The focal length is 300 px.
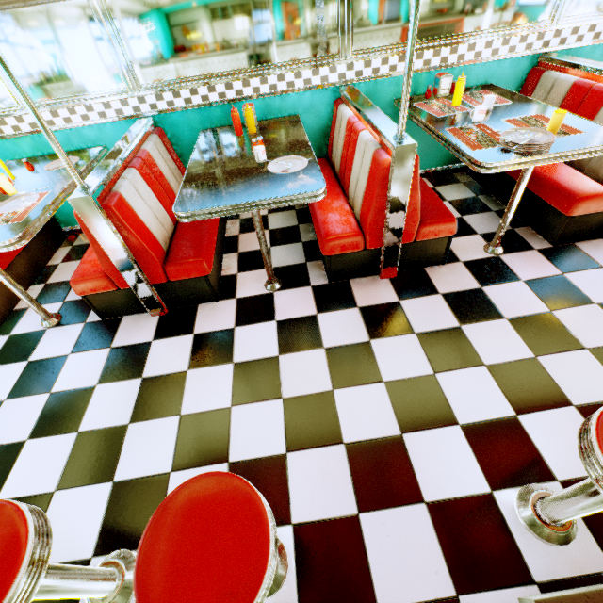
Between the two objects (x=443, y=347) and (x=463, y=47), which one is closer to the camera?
(x=443, y=347)

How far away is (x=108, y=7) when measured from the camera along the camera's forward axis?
7.98 ft

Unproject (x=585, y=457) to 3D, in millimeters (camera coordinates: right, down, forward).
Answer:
(875, 481, 929)

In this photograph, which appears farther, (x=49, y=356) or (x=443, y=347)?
(x=49, y=356)

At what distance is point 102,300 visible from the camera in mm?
2486

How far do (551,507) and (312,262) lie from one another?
2233 millimetres

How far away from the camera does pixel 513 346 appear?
2027 millimetres

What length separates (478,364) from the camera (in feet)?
6.46

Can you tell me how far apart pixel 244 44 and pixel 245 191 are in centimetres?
170

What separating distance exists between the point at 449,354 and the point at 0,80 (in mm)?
4384

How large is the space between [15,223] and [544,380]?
3598mm

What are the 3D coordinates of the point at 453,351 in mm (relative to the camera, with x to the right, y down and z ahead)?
(1033, 342, 2047)

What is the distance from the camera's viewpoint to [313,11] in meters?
2.59

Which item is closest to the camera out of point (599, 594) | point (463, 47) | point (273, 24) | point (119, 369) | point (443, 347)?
point (599, 594)

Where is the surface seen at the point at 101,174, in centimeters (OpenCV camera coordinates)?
(-135, -85, 203)

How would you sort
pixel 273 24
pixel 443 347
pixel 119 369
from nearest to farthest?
pixel 443 347
pixel 119 369
pixel 273 24

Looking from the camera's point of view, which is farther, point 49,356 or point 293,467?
point 49,356

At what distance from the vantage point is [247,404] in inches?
76.7

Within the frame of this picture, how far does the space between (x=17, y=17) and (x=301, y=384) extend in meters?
3.65

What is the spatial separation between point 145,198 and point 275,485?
7.26 feet

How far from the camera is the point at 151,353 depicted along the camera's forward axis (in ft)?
7.61

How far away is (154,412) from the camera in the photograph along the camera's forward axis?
1983 millimetres

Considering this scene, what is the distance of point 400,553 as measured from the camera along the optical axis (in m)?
1.37
